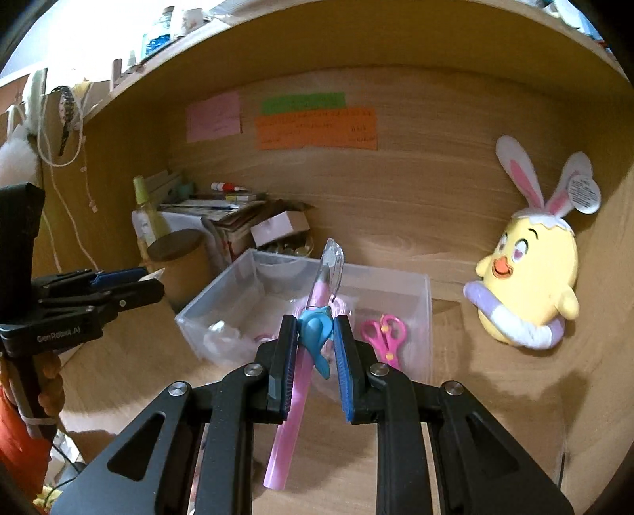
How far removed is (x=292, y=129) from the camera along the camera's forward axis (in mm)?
353

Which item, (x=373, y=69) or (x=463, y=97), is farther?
(x=373, y=69)

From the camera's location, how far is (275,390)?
7.1 cm

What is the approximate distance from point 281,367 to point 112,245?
503 millimetres

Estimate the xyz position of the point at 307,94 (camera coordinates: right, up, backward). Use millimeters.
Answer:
(-9, 261, -314)

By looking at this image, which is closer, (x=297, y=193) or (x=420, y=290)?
(x=420, y=290)

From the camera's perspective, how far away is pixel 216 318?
0.296 meters

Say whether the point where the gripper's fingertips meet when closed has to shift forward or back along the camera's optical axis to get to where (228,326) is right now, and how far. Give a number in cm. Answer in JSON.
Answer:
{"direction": "forward", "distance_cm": 12.5}

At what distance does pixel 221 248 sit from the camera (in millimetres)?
375

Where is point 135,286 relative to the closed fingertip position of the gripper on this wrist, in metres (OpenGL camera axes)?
(-0.132, 0.019, -0.016)

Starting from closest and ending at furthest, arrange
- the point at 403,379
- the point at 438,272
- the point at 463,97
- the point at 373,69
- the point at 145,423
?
the point at 145,423
the point at 403,379
the point at 463,97
the point at 373,69
the point at 438,272

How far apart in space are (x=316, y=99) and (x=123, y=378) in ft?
1.627

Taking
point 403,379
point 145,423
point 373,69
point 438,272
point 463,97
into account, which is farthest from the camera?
point 438,272

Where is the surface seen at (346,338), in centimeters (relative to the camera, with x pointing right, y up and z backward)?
(1.4, -3.1, -9.7)

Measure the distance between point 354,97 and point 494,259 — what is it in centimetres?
30.1

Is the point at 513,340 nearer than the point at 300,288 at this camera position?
Yes

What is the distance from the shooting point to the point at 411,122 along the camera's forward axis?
0.284 metres

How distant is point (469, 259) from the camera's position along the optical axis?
13.68 inches

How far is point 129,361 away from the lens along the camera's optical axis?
0.258 metres

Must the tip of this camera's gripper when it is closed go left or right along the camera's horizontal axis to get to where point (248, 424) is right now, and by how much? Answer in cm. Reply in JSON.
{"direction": "left", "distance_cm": 1.9}

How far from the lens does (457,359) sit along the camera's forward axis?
0.249 meters

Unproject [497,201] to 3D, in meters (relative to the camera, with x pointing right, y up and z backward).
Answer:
(0.280, 0.092, -0.283)

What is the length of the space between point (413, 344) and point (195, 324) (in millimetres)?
253

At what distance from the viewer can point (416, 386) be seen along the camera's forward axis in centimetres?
7.2

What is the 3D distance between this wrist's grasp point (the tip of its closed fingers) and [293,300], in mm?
242

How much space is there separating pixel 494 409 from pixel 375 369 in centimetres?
24.0

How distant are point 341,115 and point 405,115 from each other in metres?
0.094
